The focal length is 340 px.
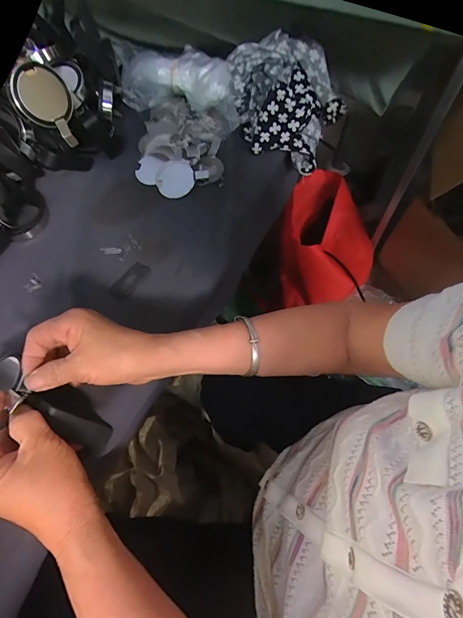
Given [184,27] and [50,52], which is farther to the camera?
[184,27]

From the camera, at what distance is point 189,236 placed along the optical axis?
0.439m

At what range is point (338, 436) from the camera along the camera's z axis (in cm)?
29.7

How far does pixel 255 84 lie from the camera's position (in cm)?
52.2

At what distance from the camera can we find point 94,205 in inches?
18.57

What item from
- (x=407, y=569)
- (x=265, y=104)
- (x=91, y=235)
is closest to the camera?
(x=407, y=569)

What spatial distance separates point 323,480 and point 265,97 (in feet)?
1.636

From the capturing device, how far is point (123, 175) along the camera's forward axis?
500 millimetres

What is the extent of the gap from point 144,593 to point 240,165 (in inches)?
20.19

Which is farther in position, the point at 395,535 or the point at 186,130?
the point at 186,130

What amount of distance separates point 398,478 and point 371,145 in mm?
819

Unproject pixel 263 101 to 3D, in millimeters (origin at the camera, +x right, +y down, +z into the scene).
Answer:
(47, -302, 489)

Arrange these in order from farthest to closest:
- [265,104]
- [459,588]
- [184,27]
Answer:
[184,27] → [265,104] → [459,588]

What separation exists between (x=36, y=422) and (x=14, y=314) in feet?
0.563

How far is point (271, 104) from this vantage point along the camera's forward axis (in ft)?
1.576

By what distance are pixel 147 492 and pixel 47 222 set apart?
41.5 centimetres

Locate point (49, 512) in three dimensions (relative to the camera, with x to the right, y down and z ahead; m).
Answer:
(-0.130, 0.145, 0.239)

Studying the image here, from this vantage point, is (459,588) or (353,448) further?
(353,448)

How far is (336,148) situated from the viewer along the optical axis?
0.908 meters

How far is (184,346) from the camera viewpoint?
299 millimetres

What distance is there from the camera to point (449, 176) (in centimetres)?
85.2

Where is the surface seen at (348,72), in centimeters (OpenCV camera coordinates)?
(19.6, -39.7, 56.1)

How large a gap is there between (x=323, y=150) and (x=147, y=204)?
2.207ft
